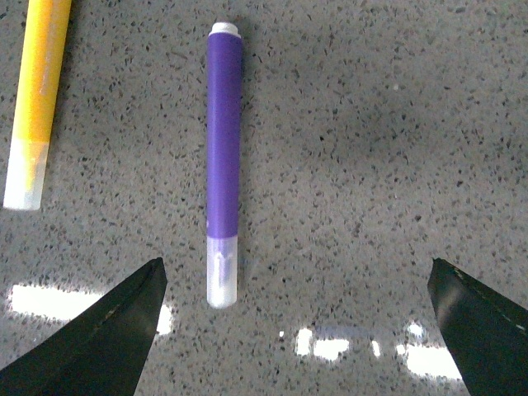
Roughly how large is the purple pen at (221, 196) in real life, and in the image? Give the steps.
Physical span ≈ 13.2 cm
Edge pixels: (219, 308), (225, 23)
Span in the image = √((225 - 219)² + (308 - 23)²) = 285 px
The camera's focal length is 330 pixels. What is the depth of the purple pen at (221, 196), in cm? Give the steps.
Distance from the camera = focal length × physical span / span in the image = 330 × 13.2 / 285 = 15.3 cm
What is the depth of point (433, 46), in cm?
15.0
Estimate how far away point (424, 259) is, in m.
0.161
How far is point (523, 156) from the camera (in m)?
0.153
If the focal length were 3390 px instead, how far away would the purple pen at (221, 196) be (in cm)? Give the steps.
Distance from the camera = focal length × physical span / span in the image = 3390 × 13.2 / 285 = 157.0 cm
